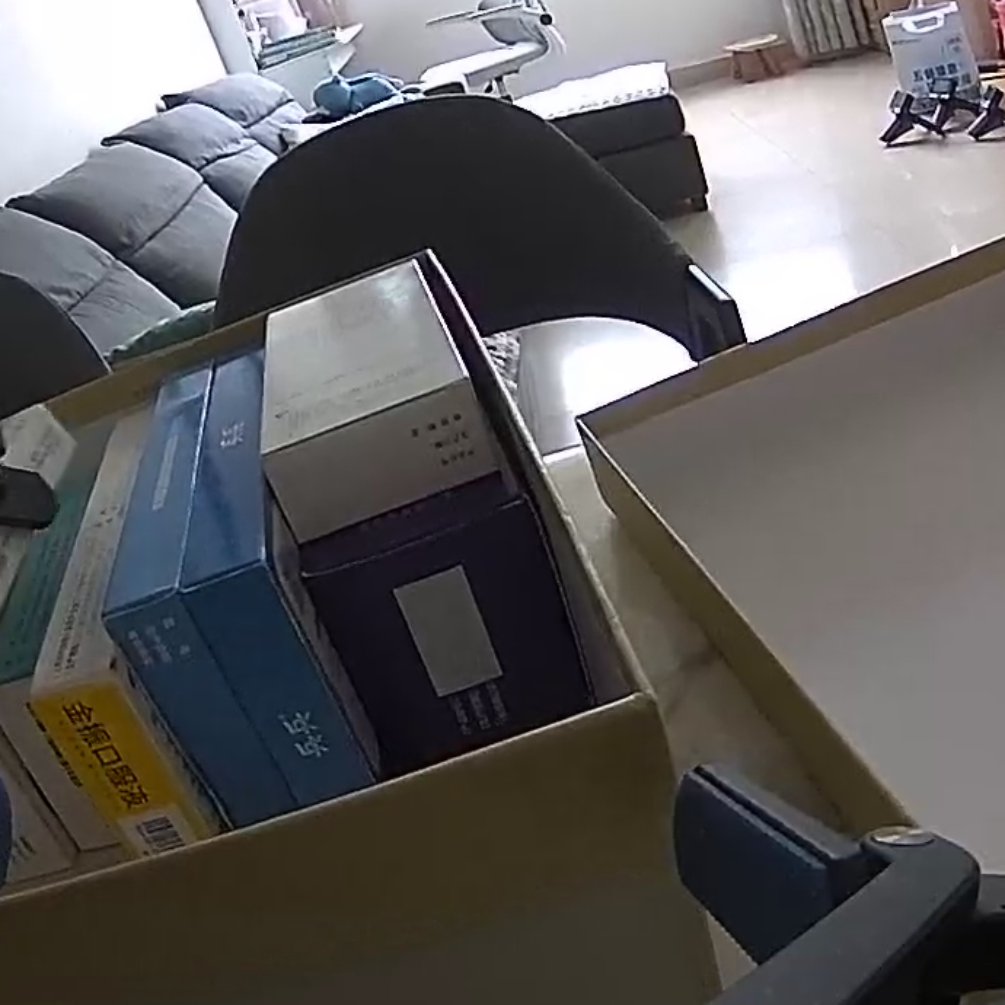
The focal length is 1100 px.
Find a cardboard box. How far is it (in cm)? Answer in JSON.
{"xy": [370, 414], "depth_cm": 30.2}
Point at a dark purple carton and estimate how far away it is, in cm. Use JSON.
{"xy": [443, 612], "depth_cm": 30.8}
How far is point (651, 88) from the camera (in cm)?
279.7
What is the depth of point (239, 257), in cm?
106.7
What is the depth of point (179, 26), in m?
3.262
